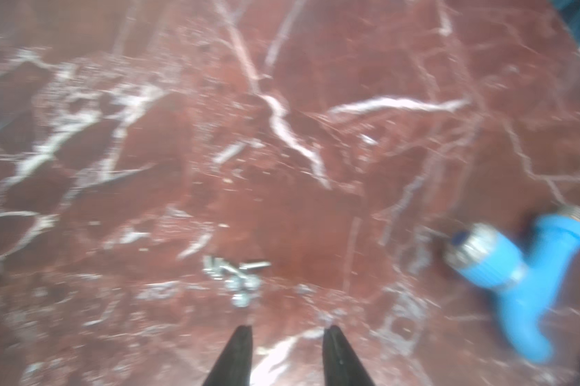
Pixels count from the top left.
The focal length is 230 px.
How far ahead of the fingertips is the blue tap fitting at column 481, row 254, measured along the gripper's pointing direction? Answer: Something like 7 cm.
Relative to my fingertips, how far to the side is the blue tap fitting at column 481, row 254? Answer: About 13 cm to the right.
